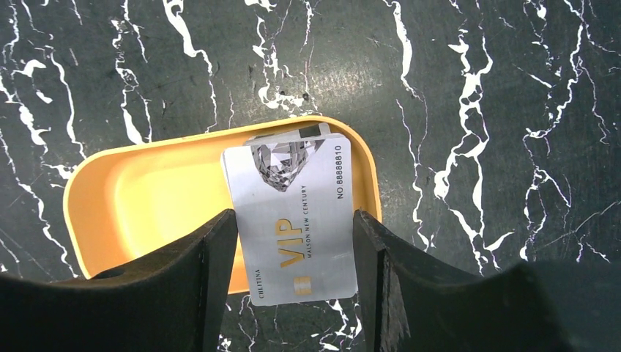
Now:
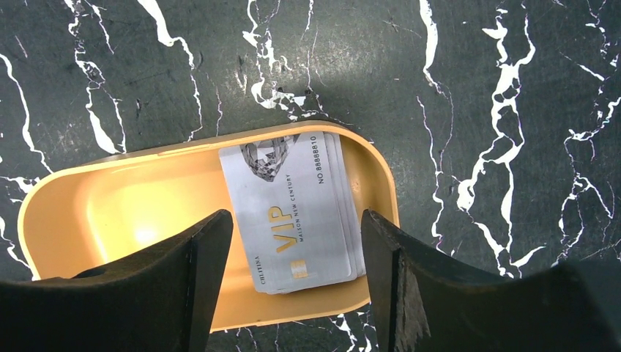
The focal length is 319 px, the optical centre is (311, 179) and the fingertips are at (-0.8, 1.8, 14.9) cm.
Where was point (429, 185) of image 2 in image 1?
[409, 175]
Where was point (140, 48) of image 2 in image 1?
[169, 58]
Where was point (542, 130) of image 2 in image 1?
[503, 129]
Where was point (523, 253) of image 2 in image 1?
[494, 238]
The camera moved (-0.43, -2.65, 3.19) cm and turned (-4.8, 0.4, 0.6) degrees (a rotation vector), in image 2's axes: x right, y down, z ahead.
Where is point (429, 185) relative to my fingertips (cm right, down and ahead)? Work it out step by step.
Same point in image 1: (409, 175)
Lens distortion: small
With the camera's turn undone = (409, 175) rotated by (4.8, -0.4, -0.6) degrees = (407, 147)
Disparity in y = 147 - 185 = -38 px
Pixels from centre = 147 - 179 = -32 px
Depth = (focal length * move down - pixels from centre * move ahead) / disparity = (319 * (-2.65) - (-32) * 3.19) / (-38) = (-845.35 - (-102.08)) / (-38) = -743.27 / (-38) = 19.6 cm
Right of the camera = (x - centre x) * depth / focal length = (429 - 311) * 19.6 / 319 = 7.3 cm
Down from the camera = (y - centre y) * depth / focal length = (185 - 179) * 19.6 / 319 = 0.4 cm
From the fingertips = (right, down, depth) - fingertips = (7.3, 0.4, 19.6) - (-0.8, 1.8, 14.9) = (8.1, -1.4, 4.7) cm
Between the fingers? no
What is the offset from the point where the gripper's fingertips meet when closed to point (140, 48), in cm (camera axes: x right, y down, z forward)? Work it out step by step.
Same point in image 1: (169, 58)
Lens distortion: small
With the camera's turn undone = (169, 58) rotated by (4.8, -0.4, -0.6) degrees = (160, 27)
Disparity in y = 27 - 48 = -21 px
Pixels from centre = 27 - 179 = -152 px
Depth = (focal length * move down - pixels from centre * move ahead) / disparity = (319 * (-2.65) - (-152) * 3.19) / (-21) = (-845.35 - (-484.88)) / (-21) = -360.47 / (-21) = 17.2 cm
Right of the camera: about -9.4 cm
Down from the camera: about -7.1 cm
From the fingertips = (right, down, depth) - fingertips = (-9.4, -7.1, 17.2) - (-0.8, 1.8, 14.9) = (-8.6, -8.9, 2.3) cm
Between the fingers? no
